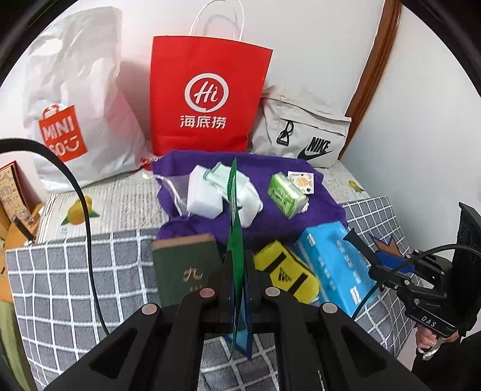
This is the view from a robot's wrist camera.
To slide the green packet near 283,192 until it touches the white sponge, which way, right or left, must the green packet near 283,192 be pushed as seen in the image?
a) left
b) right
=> a
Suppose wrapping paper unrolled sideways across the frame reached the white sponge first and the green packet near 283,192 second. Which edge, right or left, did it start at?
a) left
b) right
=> a
